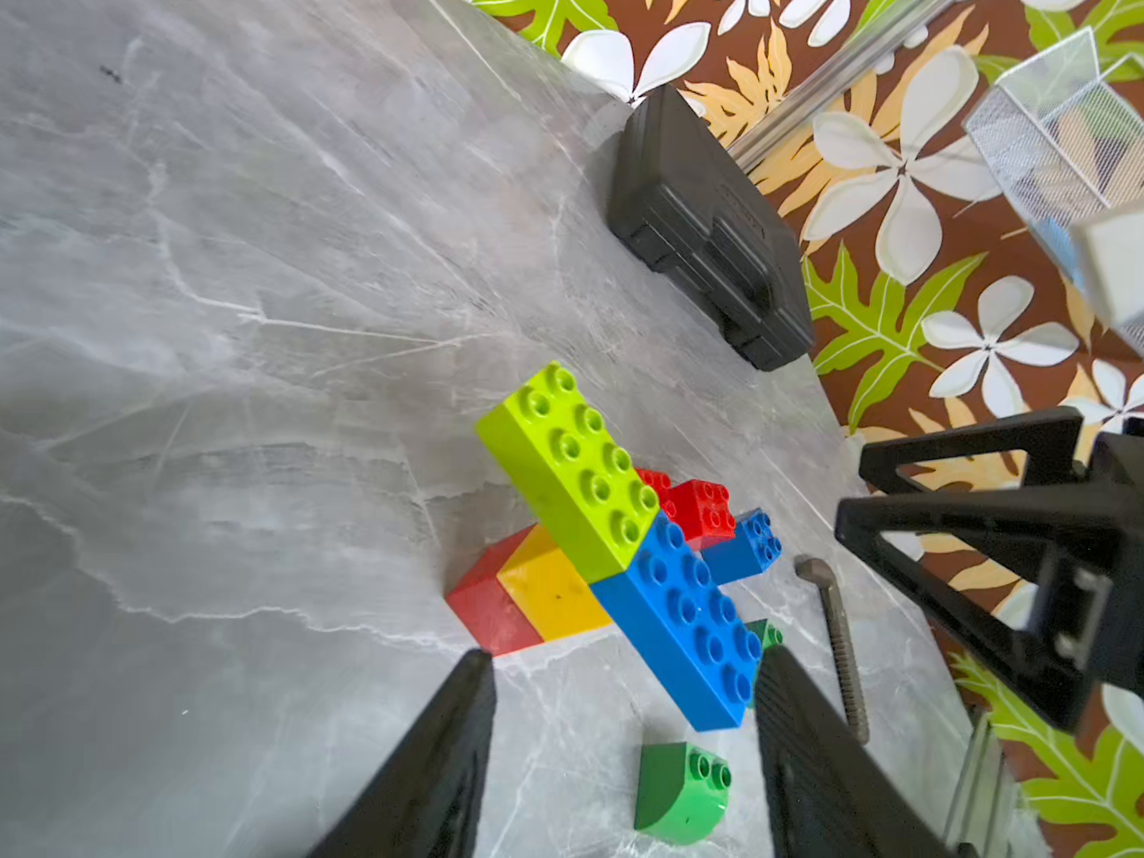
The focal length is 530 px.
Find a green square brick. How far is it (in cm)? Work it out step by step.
Position in the image: (547, 438)
Opposite edges: (515, 392), (633, 556)
Size in the image = √((633 − 515)² + (556 − 392)²) = 202 px
True size ≈ 6.1 cm
Distance = focal length × true size ÷ size in the image = 530 × 6.1 ÷ 202 = 16.0 cm
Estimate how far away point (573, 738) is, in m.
0.237
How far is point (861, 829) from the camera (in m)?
0.059
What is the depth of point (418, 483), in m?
0.235
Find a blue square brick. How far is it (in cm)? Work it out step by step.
Position in the image: (668, 606)
Opposite edges: (634, 558), (745, 707)
Size in the image = √((745 − 634)² + (707 − 558)²) = 186 px
True size ≈ 6.0 cm
Distance = focal length × true size ÷ size in the image = 530 × 6.0 ÷ 186 = 17.1 cm
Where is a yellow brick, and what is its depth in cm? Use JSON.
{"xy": [552, 596], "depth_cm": 19.3}
